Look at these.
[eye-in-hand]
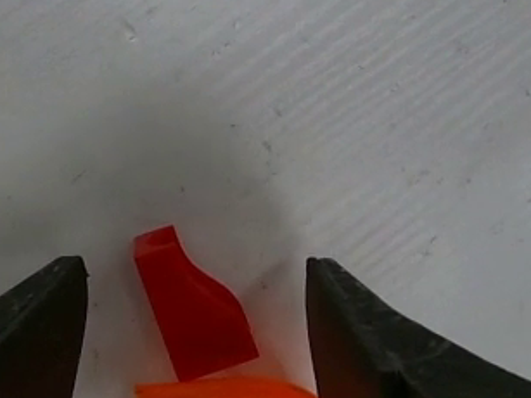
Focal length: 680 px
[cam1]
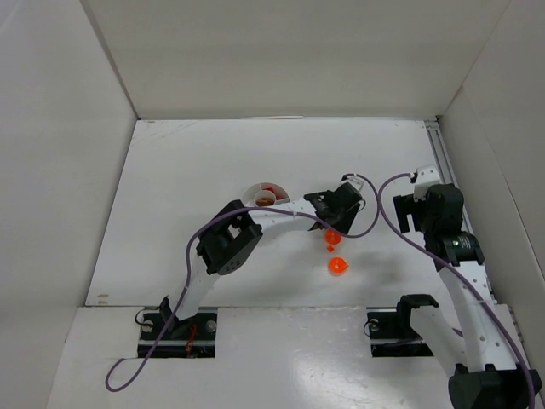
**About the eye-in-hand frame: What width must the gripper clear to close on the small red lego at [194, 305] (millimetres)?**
17 millimetres.

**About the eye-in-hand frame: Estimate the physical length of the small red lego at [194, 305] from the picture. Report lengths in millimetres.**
34 millimetres.

